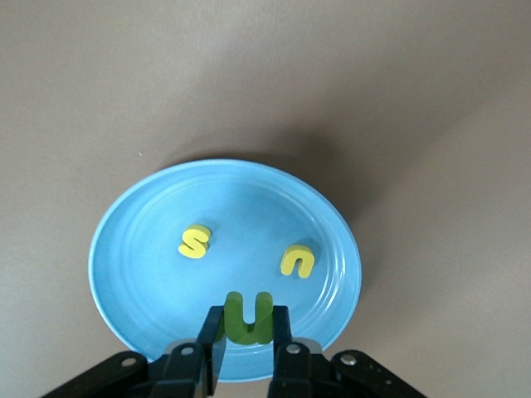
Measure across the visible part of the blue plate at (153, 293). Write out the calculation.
True size ≈ 18.8 cm
Edges: (89, 266), (356, 247)
Apparent size = √((356 − 89)² + (266 − 247)²) = 268 px
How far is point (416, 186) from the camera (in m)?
0.235
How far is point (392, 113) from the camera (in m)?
0.214
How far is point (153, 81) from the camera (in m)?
0.202
